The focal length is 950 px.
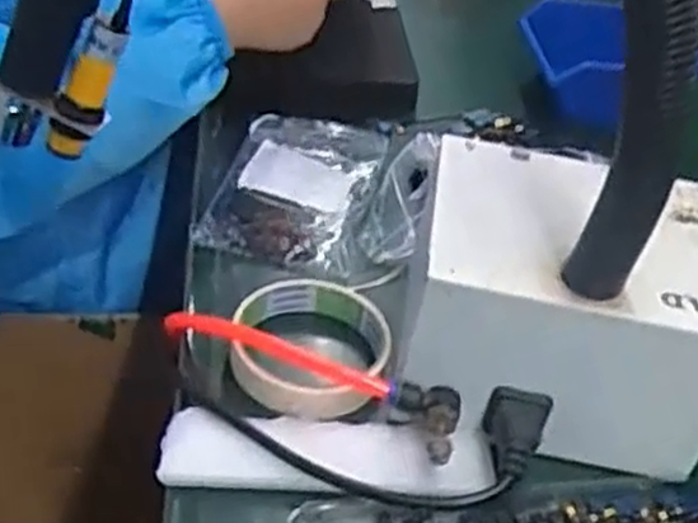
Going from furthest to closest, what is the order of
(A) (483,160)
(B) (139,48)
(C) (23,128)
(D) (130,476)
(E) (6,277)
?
(D) (130,476)
(E) (6,277)
(B) (139,48)
(A) (483,160)
(C) (23,128)

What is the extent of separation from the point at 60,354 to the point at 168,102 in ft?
1.039

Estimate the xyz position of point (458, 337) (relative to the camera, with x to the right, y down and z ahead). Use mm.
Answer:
(53, 37, 462)

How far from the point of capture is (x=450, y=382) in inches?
18.87

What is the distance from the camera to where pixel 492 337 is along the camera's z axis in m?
0.458

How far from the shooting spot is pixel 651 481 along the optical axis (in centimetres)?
48.8

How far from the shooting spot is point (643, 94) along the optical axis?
1.271 ft

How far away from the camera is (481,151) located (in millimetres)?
526

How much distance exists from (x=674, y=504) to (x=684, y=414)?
0.165ft

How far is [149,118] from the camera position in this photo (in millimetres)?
588

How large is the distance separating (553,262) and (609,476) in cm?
11.9

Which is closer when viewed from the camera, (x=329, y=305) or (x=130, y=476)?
(x=329, y=305)

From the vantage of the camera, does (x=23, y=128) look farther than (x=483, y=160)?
No

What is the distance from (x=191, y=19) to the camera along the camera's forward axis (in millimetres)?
603

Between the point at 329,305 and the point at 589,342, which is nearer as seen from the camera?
the point at 589,342

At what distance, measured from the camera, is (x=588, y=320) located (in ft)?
1.462

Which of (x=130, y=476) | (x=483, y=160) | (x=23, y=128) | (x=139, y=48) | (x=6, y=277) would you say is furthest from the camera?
(x=130, y=476)

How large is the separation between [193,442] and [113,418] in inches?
15.74

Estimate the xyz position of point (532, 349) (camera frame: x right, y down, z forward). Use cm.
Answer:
(8.8, 4.2, 46.0)

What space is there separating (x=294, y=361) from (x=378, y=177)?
0.733 ft

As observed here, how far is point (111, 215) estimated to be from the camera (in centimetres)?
77.9

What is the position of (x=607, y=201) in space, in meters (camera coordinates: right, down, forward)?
(0.114, -0.027, 0.426)
